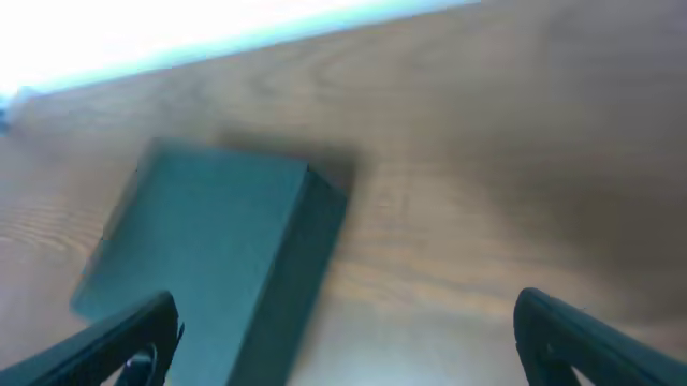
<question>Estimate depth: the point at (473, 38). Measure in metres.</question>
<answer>0.340</answer>
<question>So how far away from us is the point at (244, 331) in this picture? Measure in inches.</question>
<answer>9.1</answer>
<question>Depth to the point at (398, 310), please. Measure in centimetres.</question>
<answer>27.7</answer>
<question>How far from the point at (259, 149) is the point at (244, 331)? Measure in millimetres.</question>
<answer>226</answer>
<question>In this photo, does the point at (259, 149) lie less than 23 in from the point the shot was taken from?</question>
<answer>Yes</answer>
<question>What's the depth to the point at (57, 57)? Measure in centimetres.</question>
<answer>67.2</answer>
